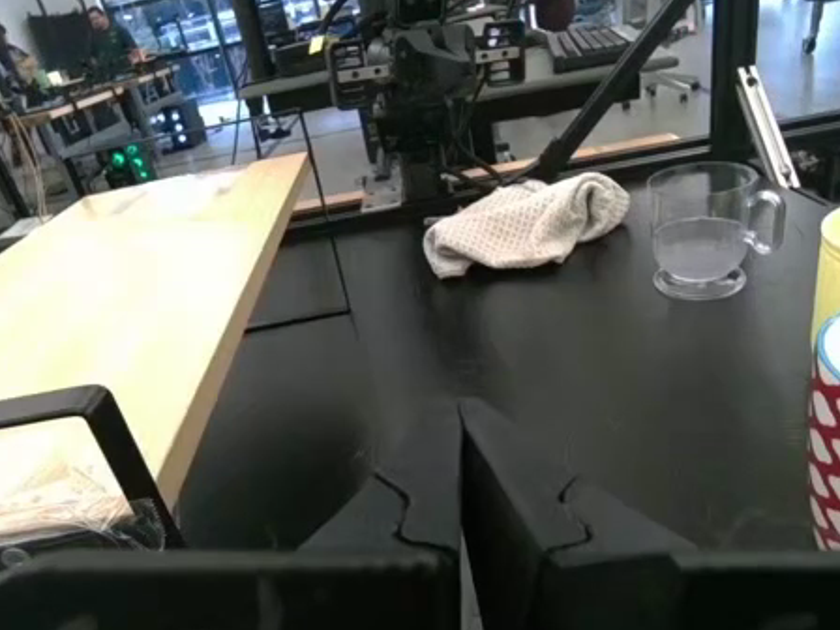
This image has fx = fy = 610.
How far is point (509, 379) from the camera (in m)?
0.413
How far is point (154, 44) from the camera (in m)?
4.348
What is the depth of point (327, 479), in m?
0.363
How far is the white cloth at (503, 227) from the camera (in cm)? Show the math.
True size ~ 19.6 cm
Edge pixels: (424, 240), (626, 209)
Size in the image = sqrt((626 - 424)**2 + (240 - 209)**2) = 204 px
Depth = focal length * true size / size in the image = 610 * 19.6 / 204 = 58.6 cm
